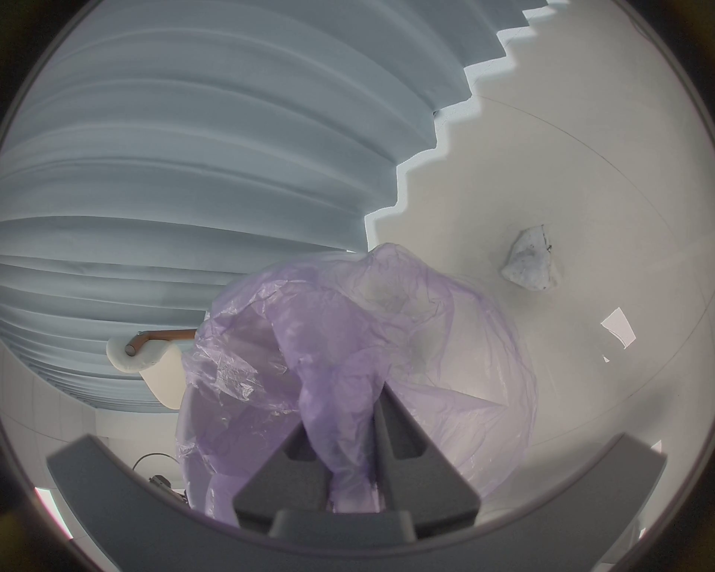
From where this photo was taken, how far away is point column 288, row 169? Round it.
40cm, roughly.
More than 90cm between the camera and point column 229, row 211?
no
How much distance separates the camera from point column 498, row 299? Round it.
It's 35cm away.
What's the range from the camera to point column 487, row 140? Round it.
Close to 33cm.
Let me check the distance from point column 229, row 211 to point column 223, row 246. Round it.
roughly 15cm
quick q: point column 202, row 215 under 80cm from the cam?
yes
